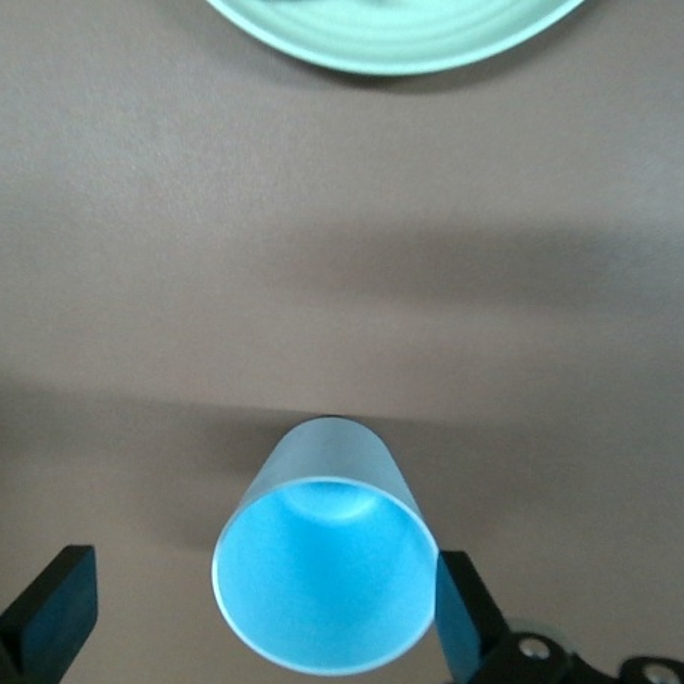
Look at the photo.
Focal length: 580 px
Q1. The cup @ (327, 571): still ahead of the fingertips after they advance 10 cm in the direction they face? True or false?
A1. False

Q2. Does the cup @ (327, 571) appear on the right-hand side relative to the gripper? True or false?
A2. True

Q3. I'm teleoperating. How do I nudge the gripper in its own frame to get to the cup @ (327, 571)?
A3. Right by 2.0 cm, down by 3.0 cm, forward by 7.0 cm

